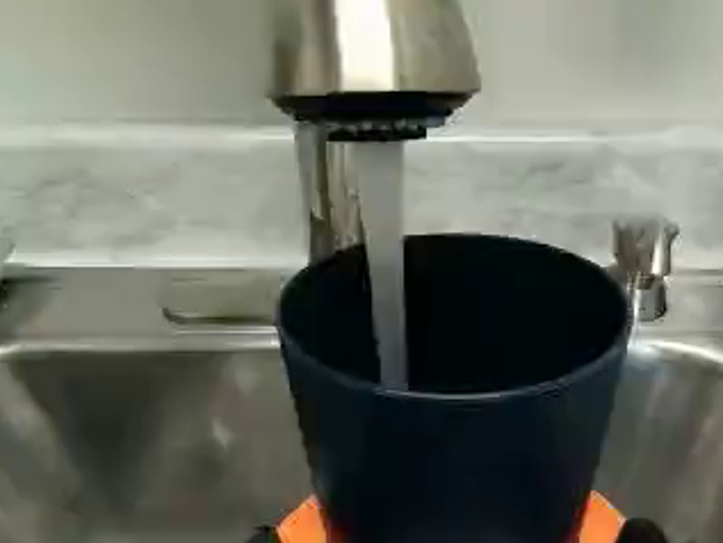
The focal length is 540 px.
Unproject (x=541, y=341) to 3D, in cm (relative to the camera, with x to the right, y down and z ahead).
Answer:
(4.5, 1.7, 13.0)

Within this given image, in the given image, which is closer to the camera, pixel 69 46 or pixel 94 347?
pixel 94 347

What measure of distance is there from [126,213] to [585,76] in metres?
0.35

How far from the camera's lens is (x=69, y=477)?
0.37 m

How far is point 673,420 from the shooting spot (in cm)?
29.3

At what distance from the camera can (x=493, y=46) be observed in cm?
40.0

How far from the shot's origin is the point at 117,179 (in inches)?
17.48

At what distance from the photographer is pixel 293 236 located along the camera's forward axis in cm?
43.9

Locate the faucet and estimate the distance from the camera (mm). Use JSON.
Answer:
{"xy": [370, 19], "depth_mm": 130}

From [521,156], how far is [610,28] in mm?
97

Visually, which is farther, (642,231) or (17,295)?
(17,295)

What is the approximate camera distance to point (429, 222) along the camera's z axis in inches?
16.69

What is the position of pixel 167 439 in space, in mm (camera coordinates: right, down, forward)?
(-127, 110, 359)

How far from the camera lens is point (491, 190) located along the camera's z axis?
41.0 centimetres

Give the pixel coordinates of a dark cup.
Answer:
[455, 496]

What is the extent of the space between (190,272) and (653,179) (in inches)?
13.38

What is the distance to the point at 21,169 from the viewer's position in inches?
17.69

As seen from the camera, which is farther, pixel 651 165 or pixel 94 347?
pixel 651 165

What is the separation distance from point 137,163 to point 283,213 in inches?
4.10
